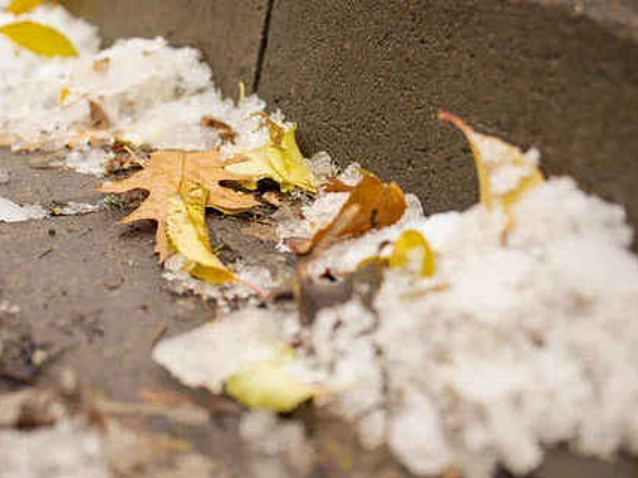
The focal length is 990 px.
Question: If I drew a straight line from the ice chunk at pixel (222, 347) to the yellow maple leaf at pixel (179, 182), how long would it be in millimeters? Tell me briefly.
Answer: Roughly 186 mm in a straight line.

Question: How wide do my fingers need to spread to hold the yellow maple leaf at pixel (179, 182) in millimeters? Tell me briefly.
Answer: I'd estimate 100 mm.

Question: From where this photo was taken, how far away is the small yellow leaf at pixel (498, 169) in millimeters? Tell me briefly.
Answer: The small yellow leaf at pixel (498, 169) sits about 574 mm away.

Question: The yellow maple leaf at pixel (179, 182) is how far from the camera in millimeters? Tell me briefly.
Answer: Its depth is about 699 mm.

